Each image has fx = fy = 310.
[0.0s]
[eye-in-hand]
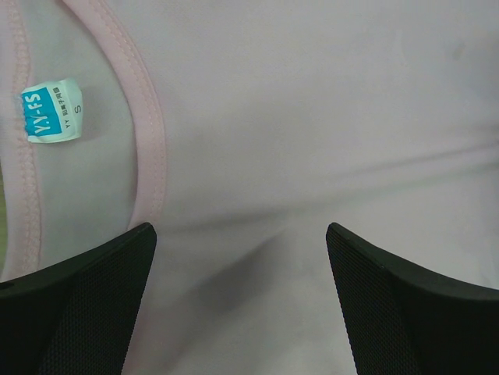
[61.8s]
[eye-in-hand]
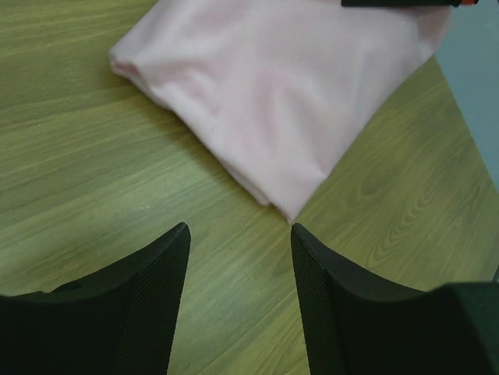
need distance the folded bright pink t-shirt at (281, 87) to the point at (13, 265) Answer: Close to 0.225m.
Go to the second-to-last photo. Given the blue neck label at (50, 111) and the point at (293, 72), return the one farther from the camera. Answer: Looks like the point at (293, 72).
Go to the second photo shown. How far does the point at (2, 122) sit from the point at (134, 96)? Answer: approx 0.085m
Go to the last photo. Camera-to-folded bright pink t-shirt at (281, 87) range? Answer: Approximately 0.259m.
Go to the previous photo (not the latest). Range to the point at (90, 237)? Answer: The point at (90, 237) sits about 0.145m away.
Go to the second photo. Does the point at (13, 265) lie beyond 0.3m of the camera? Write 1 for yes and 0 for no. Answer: 0
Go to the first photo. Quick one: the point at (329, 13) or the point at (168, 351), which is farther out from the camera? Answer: The point at (329, 13) sits farther back.
